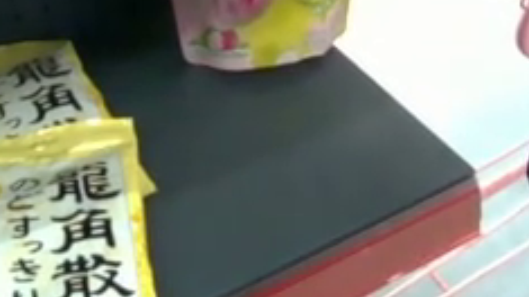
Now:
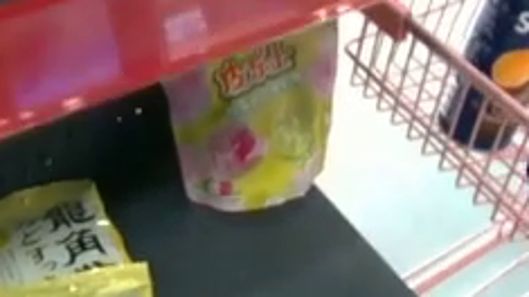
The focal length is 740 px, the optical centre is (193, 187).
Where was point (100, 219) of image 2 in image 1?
[76, 74]
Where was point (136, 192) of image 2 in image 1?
[122, 52]
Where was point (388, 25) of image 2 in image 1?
out of view
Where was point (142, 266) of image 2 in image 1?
[126, 122]
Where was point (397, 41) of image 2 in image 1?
out of view
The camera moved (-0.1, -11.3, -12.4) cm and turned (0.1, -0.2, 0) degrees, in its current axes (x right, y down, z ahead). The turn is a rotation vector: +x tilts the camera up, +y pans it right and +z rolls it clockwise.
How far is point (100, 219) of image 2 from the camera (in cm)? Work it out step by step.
Match in image 1: (76, 74)
Lens distortion: small
Corrected for the turn = (76, 74) rotated by (-0.1, 0.2, 0) degrees = (79, 75)
Parallax in y = 75 - 219 = -144 px
Pixels from centre = 75 - 187 = -112 px
Depth = (focal length · move down - pixels from centre · move ahead) / parallax = (740 · (-11.3) - (-112) · (-12.4)) / (-144) = (-8362 - 1388.8) / (-144) = -9750.8 / (-144) = 67.7 cm
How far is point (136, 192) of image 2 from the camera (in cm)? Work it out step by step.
Match in image 1: (122, 52)
Lens distortion: small
Corrected for the turn = (122, 52) rotated by (-0.1, 0.2, 0) degrees = (125, 53)
Parallax in y = 53 - 192 = -139 px
Pixels from centre = 53 - 187 = -134 px
Depth = (focal length · move down - pixels from centre · move ahead) / parallax = (740 · (-11.3) - (-134) · (-12.4)) / (-139) = (-8362 - 1661.6) / (-139) = -10023.6 / (-139) = 72.1 cm
